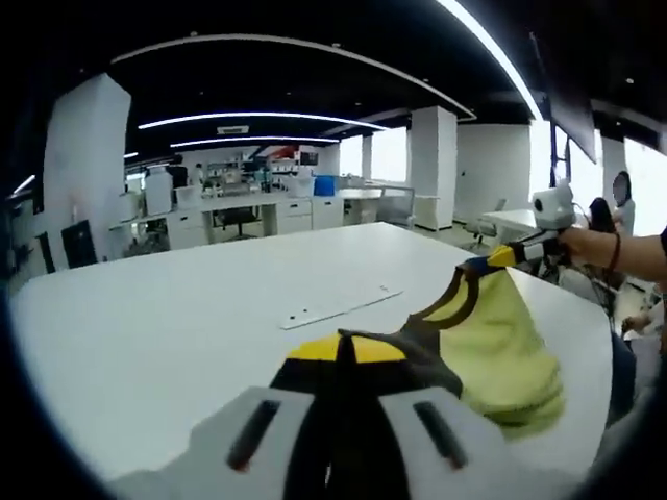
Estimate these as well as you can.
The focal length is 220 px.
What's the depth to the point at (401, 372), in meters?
The depth is 0.078m.

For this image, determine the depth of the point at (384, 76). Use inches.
Depth: 112.2in.

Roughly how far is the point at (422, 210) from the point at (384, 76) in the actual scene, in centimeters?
Roughly 257.0cm in a straight line.

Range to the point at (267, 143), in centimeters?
Around 600.2cm.

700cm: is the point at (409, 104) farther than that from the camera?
no

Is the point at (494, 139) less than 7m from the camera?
yes

